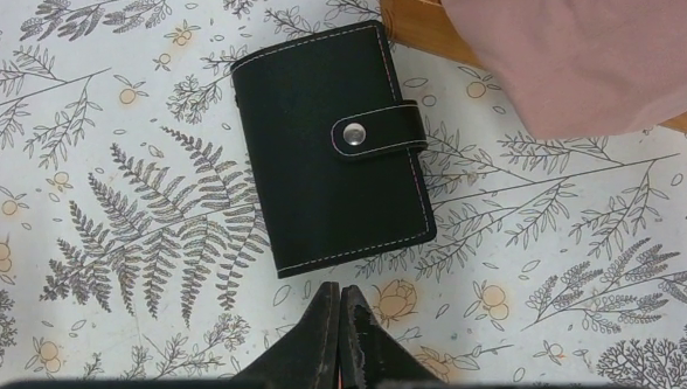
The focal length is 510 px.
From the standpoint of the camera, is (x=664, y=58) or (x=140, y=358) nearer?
(x=664, y=58)

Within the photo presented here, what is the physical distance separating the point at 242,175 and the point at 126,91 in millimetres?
78

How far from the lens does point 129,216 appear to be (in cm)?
25.9

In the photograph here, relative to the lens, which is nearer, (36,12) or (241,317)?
(241,317)

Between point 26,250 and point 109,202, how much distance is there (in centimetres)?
5.3

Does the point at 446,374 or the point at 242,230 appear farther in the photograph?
the point at 242,230

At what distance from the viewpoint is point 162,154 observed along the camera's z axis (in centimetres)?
26.1

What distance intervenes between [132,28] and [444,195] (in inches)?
7.24

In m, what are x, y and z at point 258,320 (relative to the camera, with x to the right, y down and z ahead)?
(-0.041, 0.062, 0.244)

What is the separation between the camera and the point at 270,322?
24.3cm

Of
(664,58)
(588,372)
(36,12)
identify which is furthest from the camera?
(36,12)

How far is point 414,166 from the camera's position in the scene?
22.5 cm

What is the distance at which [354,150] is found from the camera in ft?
0.727

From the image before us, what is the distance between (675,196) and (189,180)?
22.9 cm

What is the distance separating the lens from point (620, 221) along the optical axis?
0.227m

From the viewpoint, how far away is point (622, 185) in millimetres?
229

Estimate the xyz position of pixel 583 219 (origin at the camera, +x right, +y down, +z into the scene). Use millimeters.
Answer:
(110, 11, 229)

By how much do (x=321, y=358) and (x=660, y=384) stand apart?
0.660 feet

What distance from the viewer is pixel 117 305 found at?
0.254m

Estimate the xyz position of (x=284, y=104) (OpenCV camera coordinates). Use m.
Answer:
(-0.027, -0.041, 0.234)

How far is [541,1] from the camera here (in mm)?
163

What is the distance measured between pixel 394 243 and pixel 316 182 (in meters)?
0.044

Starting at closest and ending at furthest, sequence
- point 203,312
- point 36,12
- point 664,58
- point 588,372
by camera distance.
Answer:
point 664,58, point 588,372, point 203,312, point 36,12
